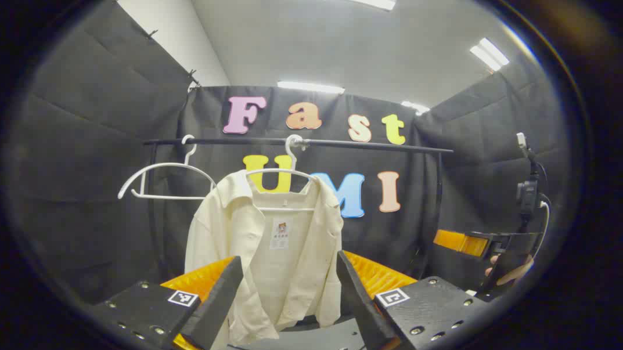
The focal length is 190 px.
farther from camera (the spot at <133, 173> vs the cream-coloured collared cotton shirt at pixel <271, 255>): the spot at <133, 173>
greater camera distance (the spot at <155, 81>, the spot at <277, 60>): the spot at <277, 60>
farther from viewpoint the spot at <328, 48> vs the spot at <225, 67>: the spot at <225, 67>
